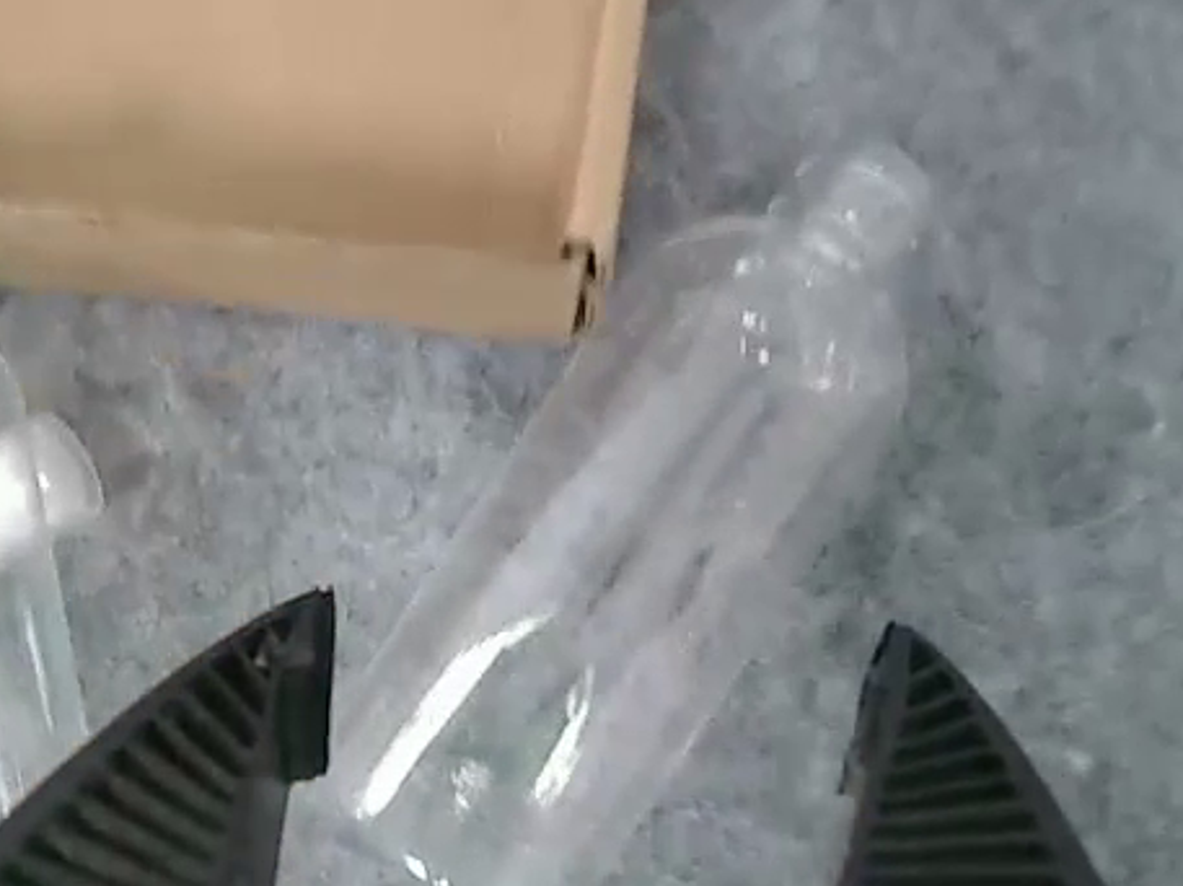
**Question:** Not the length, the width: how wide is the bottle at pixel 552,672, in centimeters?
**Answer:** 4.8cm

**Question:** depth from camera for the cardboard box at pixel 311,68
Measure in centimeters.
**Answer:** 19.5cm

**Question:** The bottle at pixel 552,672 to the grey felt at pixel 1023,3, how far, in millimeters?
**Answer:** 125mm

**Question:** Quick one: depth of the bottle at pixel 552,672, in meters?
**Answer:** 0.180m

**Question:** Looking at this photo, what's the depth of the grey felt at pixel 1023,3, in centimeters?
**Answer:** 17.9cm

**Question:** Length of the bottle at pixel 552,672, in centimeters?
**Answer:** 13.3cm

